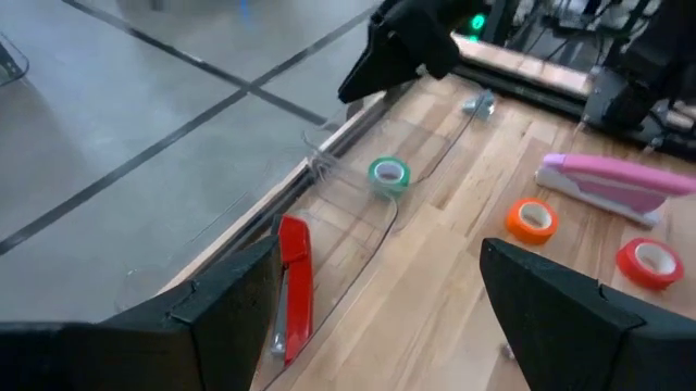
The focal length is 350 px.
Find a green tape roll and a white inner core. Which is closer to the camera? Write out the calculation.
Green tape roll: at (387, 172), depth ≈ 54.2 cm
White inner core: at (656, 260), depth ≈ 43.8 cm
Compare the depths: 43.8 < 54.2
Answer: white inner core
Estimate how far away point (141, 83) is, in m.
2.246
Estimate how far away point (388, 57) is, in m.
0.308
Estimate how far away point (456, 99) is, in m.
0.686
